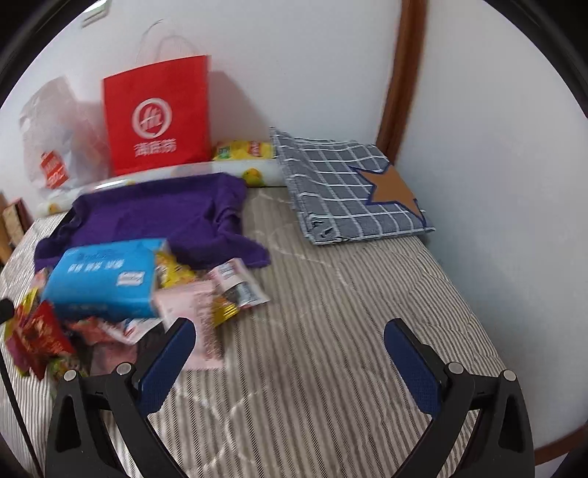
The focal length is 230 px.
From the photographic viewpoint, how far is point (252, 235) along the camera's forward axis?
1.057ft

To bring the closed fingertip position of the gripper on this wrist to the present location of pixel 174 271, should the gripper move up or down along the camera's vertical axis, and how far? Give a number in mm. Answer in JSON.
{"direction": "up", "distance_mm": 23}

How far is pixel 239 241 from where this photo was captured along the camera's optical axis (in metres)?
0.264

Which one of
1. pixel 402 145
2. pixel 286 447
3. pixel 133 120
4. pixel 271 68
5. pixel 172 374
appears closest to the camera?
pixel 172 374

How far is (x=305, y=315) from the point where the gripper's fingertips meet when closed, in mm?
107

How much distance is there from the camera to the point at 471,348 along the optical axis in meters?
0.205

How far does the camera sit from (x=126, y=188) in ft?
1.122

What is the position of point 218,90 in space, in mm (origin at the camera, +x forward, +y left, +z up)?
(400, 167, 381)

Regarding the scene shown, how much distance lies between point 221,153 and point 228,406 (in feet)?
1.518

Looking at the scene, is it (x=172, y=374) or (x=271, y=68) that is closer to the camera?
(x=172, y=374)

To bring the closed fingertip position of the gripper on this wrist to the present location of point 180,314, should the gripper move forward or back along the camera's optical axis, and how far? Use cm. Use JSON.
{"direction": "forward", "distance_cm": 3.5}

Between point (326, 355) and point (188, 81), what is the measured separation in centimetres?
46.8

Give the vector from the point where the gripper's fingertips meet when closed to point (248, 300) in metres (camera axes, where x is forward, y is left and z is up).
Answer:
(0.084, 0.041, -0.007)

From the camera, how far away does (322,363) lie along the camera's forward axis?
19.3 cm

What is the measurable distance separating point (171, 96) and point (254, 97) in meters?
0.207

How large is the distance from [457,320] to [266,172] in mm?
412

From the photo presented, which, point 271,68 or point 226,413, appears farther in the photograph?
point 271,68

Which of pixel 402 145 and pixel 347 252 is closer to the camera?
pixel 347 252

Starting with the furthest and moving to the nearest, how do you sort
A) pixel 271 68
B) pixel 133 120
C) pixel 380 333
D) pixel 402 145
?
1. pixel 402 145
2. pixel 271 68
3. pixel 133 120
4. pixel 380 333

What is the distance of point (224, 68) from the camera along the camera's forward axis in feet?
1.195

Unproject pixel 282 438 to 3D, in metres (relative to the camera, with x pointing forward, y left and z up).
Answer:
(0.138, 0.006, -0.145)

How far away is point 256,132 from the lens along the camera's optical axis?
49.8 cm

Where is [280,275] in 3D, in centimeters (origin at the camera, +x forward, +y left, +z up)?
(27.1, 1.3, -2.3)

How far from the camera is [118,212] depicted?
32.3 cm

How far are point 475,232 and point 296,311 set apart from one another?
0.385 m

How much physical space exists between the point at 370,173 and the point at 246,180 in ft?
0.846

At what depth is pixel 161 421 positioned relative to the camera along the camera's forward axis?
12.7 cm
